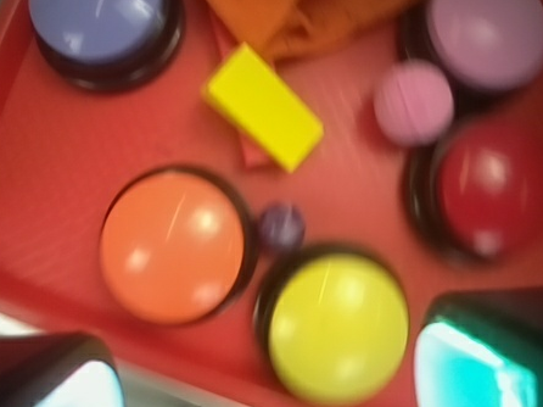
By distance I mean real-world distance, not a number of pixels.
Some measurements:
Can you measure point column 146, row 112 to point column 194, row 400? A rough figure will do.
Straight-line distance, point column 146, row 112 to point column 194, row 400: 0.16 m.
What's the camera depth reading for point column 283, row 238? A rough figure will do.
In this image, the depth of point column 283, row 238 is roughly 0.21 m.
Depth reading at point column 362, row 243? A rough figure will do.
Point column 362, row 243 appears at a camera distance of 0.23 m.
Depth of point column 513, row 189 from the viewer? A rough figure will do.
Measured from the camera, point column 513, row 189 is 0.21 m away.
